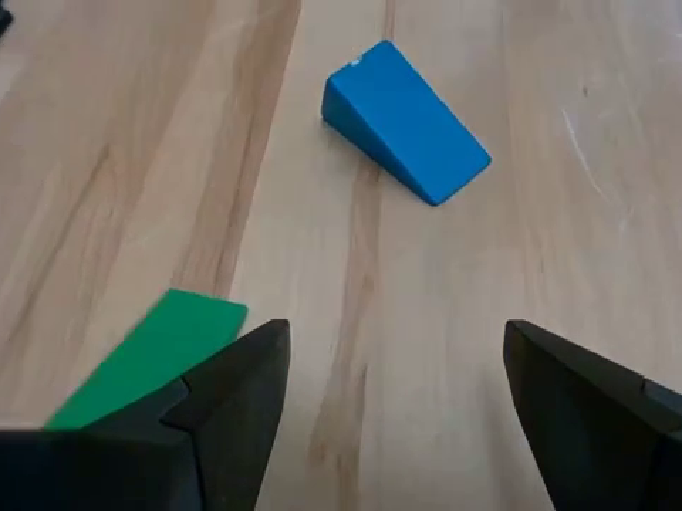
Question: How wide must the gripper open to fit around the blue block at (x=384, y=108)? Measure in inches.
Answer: ~1.2in

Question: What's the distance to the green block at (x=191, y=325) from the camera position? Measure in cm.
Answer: ~14.2cm

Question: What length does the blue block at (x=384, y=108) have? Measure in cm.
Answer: ~5.6cm

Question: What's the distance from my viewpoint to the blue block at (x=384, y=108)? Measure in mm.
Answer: ~157mm

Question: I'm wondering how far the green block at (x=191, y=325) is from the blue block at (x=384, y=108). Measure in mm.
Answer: ~95mm

